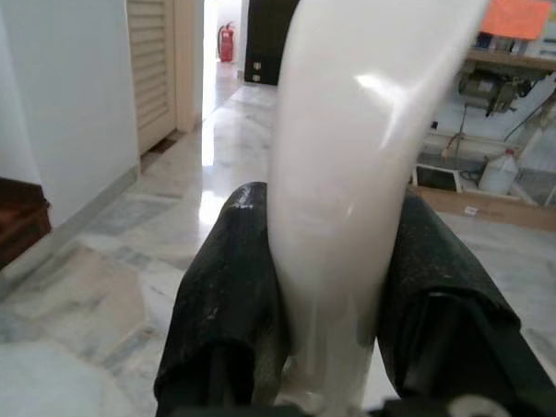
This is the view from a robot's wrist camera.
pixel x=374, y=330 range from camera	7 centimeters
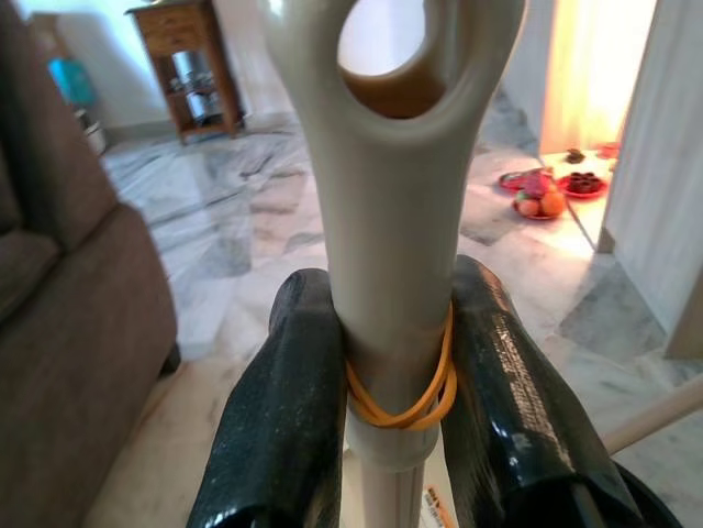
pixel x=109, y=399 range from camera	83 centimeters
